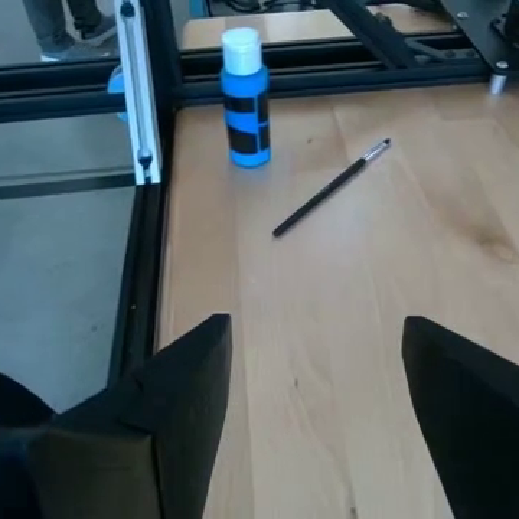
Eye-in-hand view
distance from fingertips to the blue paint bottle at (245,98):
26 centimeters.
fingers to the thin dark paintbrush at (333,188) forward along the approach axis:
25 centimeters.
the thin dark paintbrush at (333,188) left/right from fingers:
3 centimeters right.
